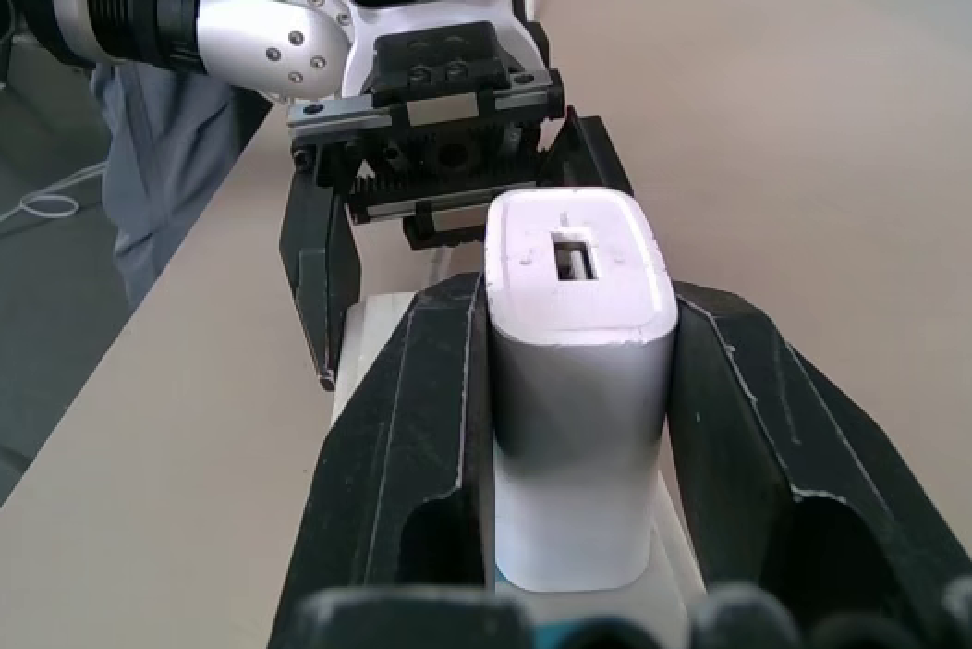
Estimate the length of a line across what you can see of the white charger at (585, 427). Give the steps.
Real size: about 5.7 cm
Edge pixels: (577, 190), (592, 589)
Apparent size = sqrt((592 - 577)^2 + (589 - 190)^2) = 399 px
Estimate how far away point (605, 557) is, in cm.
10.1
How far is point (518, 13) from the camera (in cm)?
25.1
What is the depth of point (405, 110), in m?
0.18
